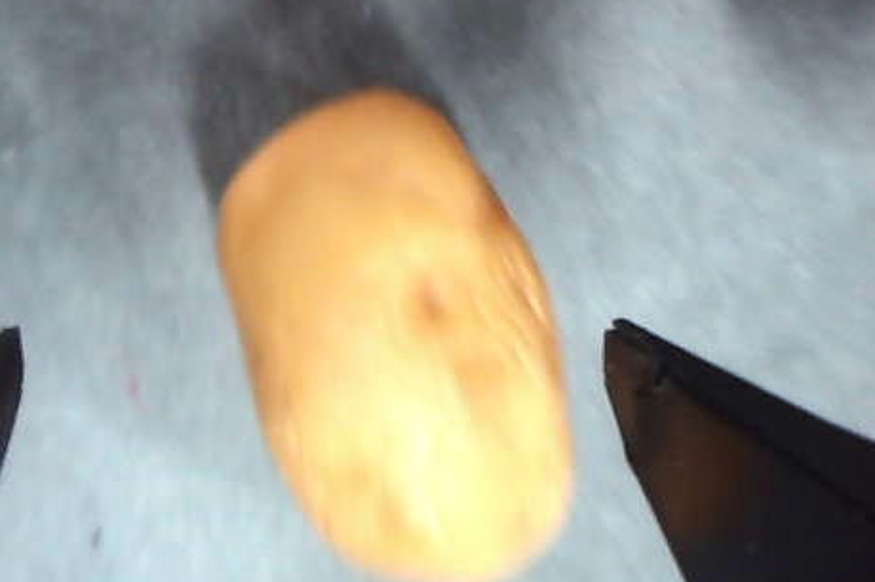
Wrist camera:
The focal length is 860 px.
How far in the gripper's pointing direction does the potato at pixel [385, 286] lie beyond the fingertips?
About 0.6 cm.

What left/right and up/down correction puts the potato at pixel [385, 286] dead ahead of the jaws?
1.1 cm right, 0.8 cm up.

